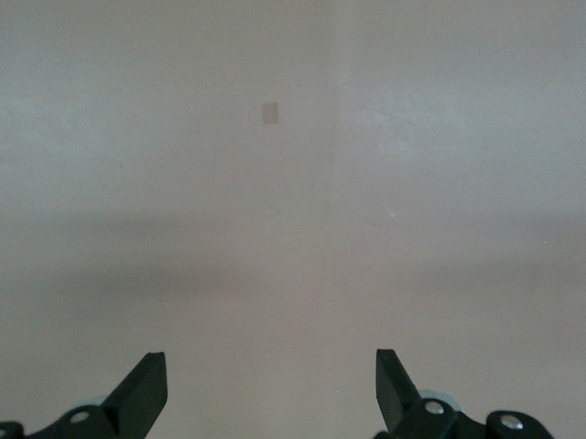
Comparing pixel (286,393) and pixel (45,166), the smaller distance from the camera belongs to pixel (45,166).
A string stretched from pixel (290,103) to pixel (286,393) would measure 48 cm.
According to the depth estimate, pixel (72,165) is 52 cm from the camera.
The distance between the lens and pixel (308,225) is 55 cm.
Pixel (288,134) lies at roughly 53 cm from the camera.
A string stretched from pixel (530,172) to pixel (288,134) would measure 39 cm.
